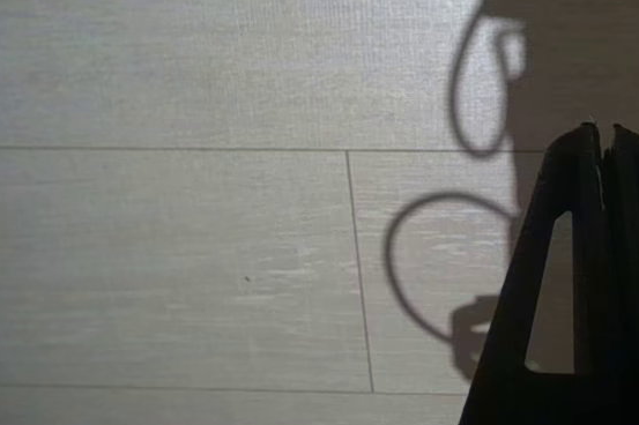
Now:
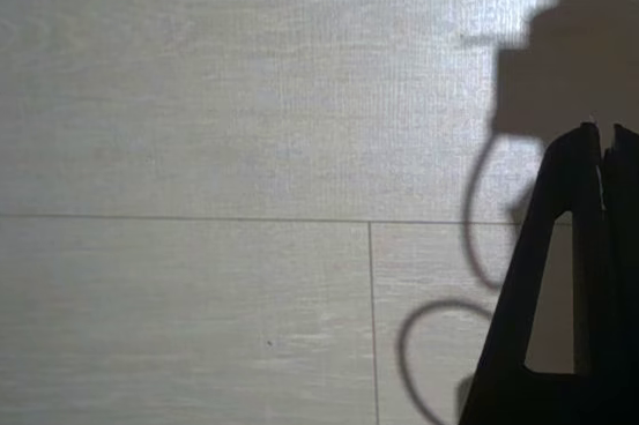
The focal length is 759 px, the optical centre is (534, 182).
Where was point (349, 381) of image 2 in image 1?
[336, 317]
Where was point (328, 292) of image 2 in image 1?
[307, 227]
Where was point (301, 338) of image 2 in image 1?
[280, 275]
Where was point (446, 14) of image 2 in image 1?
out of view
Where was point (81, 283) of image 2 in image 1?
[35, 219]
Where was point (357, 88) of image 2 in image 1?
out of view
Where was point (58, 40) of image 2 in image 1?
out of view
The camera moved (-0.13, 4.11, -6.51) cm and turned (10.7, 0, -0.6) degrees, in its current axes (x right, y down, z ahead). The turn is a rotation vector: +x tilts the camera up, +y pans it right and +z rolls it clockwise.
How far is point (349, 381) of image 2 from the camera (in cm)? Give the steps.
Match in image 1: (336, 317)
Lens distortion: small
Corrected for the turn = (336, 317) rotated by (-10.7, 0, 0.6) degrees = (323, 468)
Shift in y = 468 - 381 = 87 px
Pixels from centre = 468 - 182 = 286 px
Depth = (focal length * move down - pixels from centre * move ahead) / shift = (759 * 4.11 - 286 * (-6.51)) / 87 = (3119.49 - (-1861.86)) / 87 = 4981.35 / 87 = 57.3 cm
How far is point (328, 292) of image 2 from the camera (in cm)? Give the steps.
Match in image 1: (307, 227)
Lens distortion: small
Corrected for the turn = (307, 227) rotated by (-10.7, 0, 0.6) degrees = (299, 370)
Shift in y = 370 - 292 = 78 px
Pixels from centre = 370 - 182 = 188 px
Depth = (focal length * move down - pixels from centre * move ahead) / shift = (759 * 4.11 - 188 * (-6.51)) / 78 = (3119.49 - (-1223.88)) / 78 = 4343.37 / 78 = 55.7 cm
